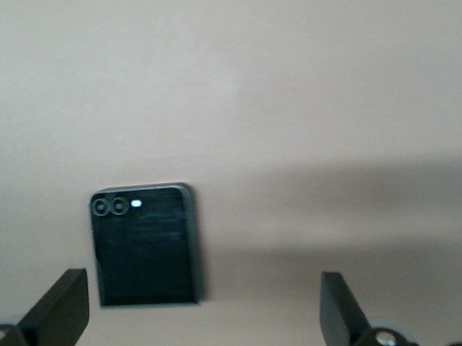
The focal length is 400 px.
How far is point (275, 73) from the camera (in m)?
0.270
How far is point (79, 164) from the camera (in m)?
0.294
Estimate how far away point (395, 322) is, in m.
0.263
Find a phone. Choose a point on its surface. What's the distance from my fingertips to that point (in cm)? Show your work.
Where the fingertips would meet: pixel (208, 282), depth ≈ 16.4 cm
Phone: pixel (143, 223), depth ≈ 27.7 cm
Forward = object depth - fingertip depth = 27.7 - 16.4 = 11.3 cm
Right of the fingertips ≈ -5.2 cm
Down from the fingertips ≈ 0.0 cm
Straight-line distance = √(forward² + right² + down²) = √(11.3² + (-5.2)² + 0.0²) = 12.4 cm
